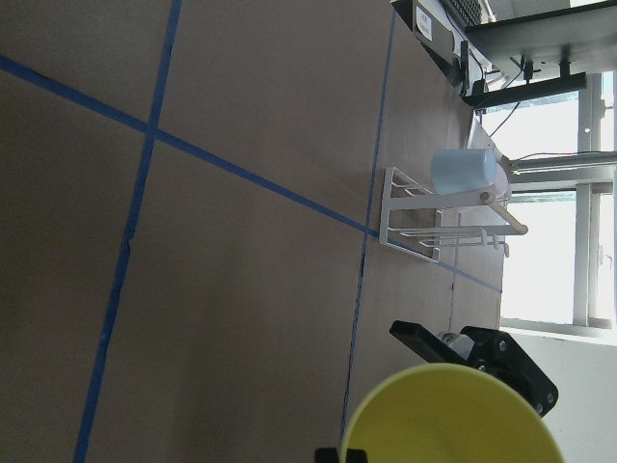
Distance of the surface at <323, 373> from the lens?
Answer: About 62.0 centimeters.
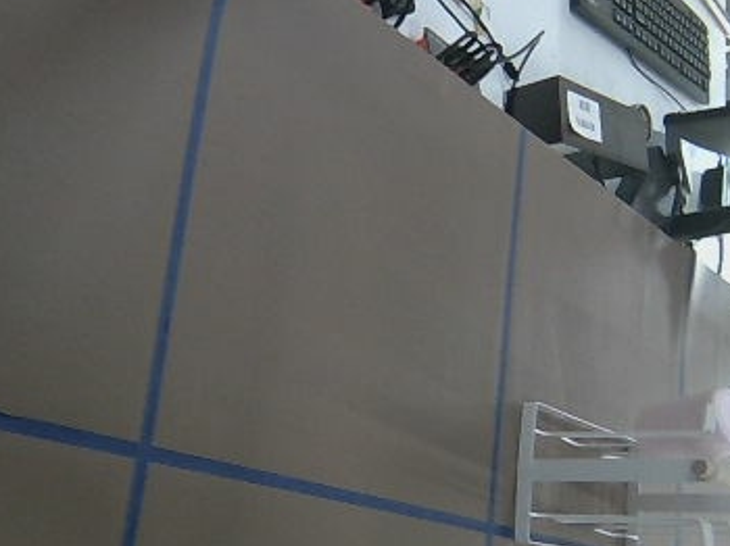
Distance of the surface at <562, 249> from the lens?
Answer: About 102.5 centimeters.
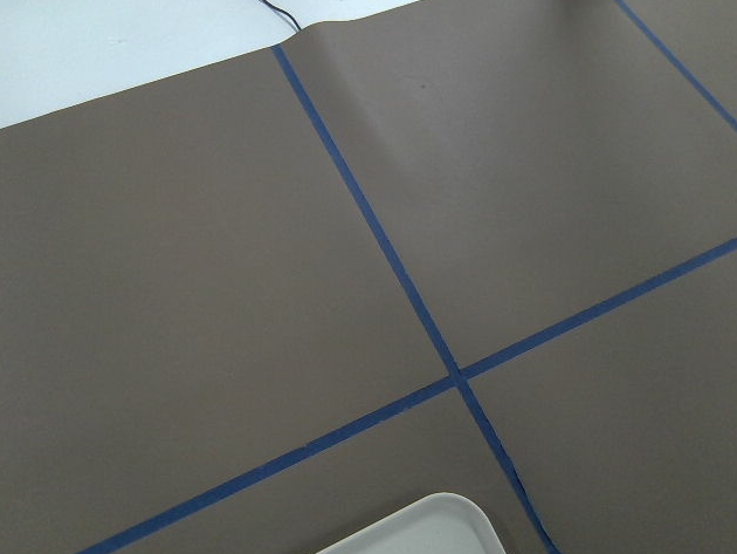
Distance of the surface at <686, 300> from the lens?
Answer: About 47.8 centimeters.
